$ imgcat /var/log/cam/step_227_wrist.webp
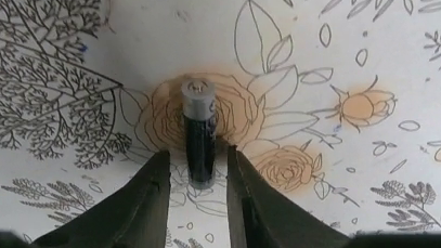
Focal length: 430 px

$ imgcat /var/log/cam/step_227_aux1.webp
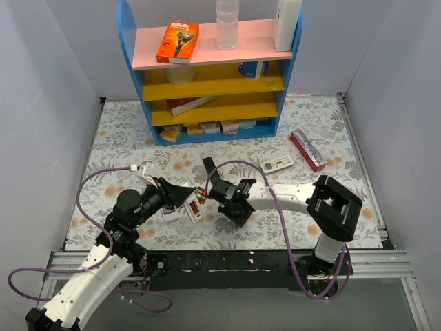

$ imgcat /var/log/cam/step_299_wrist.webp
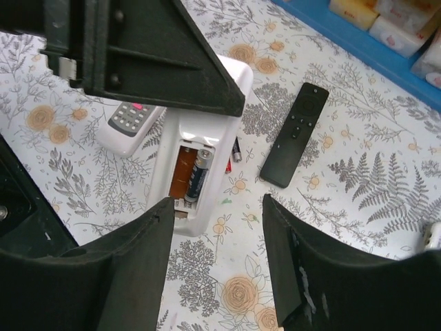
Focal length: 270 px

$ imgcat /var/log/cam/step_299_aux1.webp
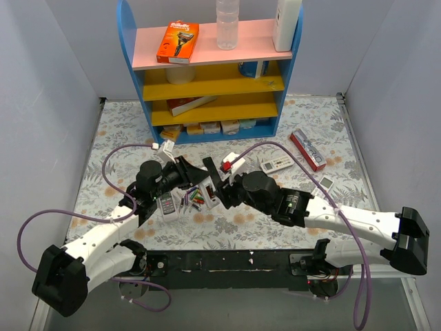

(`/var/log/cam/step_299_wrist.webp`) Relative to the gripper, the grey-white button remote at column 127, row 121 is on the left.
